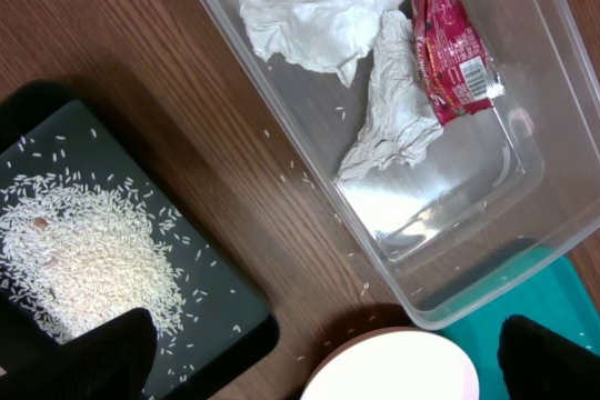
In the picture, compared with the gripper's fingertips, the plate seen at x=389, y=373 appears lower.
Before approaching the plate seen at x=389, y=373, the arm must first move 0.062 m to the right and 0.249 m down.
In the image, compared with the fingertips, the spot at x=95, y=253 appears higher.
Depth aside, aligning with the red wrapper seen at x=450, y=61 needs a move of 0.095 m to the right and 0.046 m up.
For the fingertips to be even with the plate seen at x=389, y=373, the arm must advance 0.182 m.
